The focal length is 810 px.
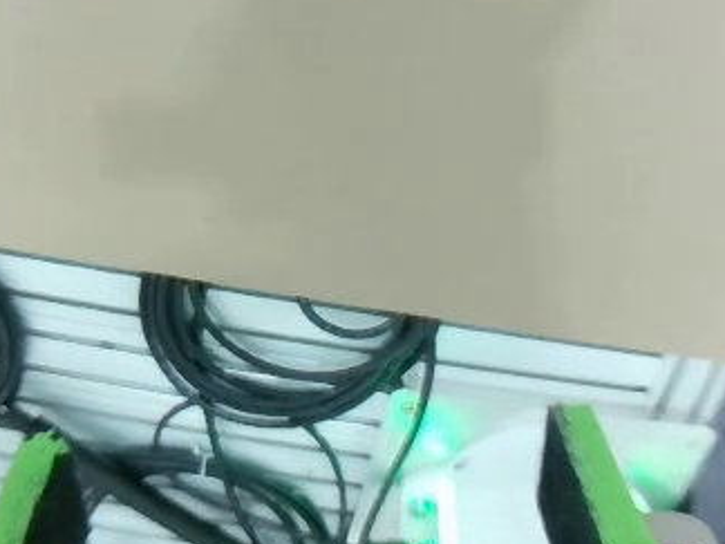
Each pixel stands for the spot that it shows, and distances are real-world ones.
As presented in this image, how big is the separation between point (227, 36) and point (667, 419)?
43.1cm

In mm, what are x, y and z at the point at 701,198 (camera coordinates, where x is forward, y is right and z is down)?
(309, 137, -29)

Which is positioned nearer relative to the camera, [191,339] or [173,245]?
[173,245]

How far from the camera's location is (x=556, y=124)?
29.2 cm

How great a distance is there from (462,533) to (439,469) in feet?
0.186

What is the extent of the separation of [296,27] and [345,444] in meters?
0.349

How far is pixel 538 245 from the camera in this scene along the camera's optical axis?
31.8 cm

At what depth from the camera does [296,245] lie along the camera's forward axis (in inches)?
12.46

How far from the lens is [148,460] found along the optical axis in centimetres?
55.7

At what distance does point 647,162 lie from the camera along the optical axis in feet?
0.986

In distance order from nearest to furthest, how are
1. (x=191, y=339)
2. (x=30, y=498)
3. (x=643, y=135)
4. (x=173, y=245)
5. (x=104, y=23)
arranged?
(x=30, y=498) → (x=104, y=23) → (x=643, y=135) → (x=173, y=245) → (x=191, y=339)

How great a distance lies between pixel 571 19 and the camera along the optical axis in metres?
0.273

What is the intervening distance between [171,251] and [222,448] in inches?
10.77

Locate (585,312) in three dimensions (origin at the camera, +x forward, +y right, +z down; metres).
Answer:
(0.334, 0.094, 0.017)

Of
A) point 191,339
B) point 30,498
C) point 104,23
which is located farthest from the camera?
point 191,339

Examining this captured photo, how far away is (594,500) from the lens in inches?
4.28

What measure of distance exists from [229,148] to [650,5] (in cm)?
16.3

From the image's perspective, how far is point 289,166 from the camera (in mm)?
299

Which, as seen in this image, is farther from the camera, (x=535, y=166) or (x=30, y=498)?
(x=535, y=166)

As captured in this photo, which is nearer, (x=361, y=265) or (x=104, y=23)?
(x=104, y=23)

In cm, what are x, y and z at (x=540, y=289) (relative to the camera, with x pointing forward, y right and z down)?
(32.8, 7.3, 0.7)

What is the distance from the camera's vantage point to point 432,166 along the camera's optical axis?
0.987ft

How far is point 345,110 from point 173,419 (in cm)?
32.4
